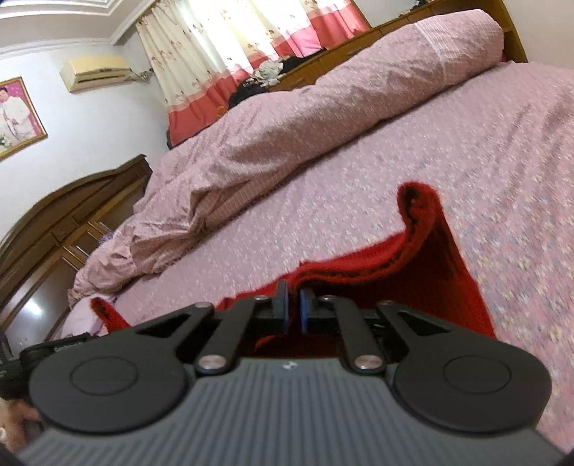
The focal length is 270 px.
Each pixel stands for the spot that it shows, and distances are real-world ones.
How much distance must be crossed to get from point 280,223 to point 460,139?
0.358 metres

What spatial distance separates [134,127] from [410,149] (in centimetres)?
253.4

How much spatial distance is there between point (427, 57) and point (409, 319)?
0.683 m

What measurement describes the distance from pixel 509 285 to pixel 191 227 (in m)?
0.705

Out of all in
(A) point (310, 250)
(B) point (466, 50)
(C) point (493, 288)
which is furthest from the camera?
(B) point (466, 50)

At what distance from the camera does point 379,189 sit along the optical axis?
393 millimetres

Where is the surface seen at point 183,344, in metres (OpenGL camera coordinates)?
(-0.030, -0.034, -0.064)

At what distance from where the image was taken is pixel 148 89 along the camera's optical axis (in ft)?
8.144

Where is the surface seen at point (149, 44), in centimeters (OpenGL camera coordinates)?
(-155.6, 194.1, -213.1)

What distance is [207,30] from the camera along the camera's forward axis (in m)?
2.153

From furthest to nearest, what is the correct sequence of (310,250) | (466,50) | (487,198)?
1. (466,50)
2. (310,250)
3. (487,198)

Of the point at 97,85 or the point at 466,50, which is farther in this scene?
the point at 97,85

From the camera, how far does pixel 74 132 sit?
1.460m

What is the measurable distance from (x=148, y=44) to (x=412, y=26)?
2.803 m

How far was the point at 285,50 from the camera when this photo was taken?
7.490ft

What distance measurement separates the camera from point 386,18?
6.281 feet

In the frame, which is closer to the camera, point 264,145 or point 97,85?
point 264,145

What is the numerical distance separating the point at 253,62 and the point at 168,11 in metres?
1.220

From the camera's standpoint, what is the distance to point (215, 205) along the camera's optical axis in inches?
26.88

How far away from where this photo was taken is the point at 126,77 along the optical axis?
7.005 feet

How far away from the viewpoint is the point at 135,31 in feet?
6.911

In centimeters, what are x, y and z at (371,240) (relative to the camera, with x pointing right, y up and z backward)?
(9.7, -2.2, -31.4)

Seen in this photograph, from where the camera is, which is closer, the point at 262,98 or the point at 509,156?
the point at 509,156
